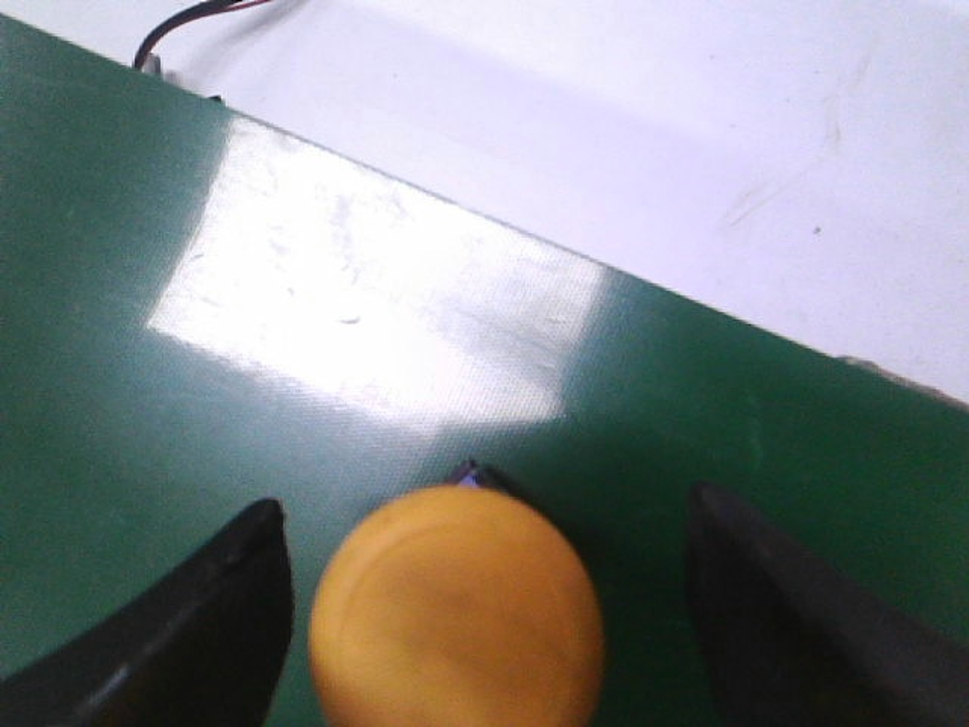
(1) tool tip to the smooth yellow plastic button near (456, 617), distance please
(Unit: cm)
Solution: 1.4 cm
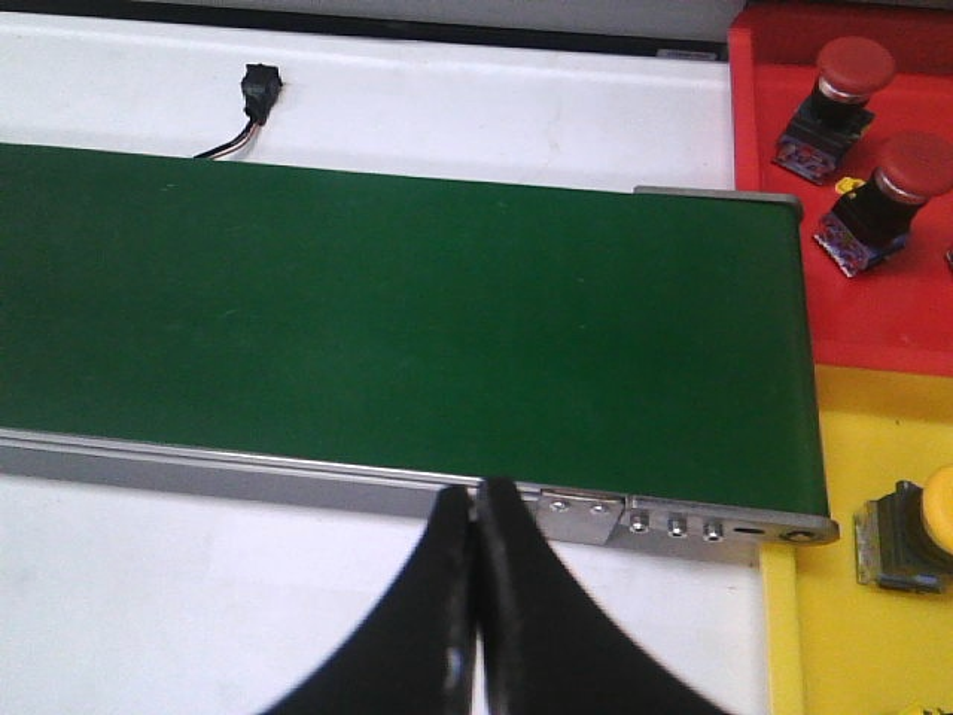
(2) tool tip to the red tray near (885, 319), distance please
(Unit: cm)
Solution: 35.5 cm
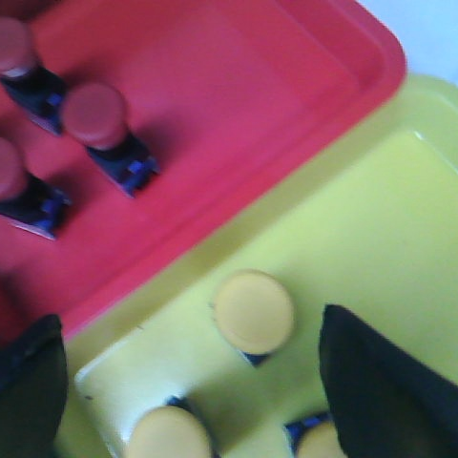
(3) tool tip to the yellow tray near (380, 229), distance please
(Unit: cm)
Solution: 22.6 cm
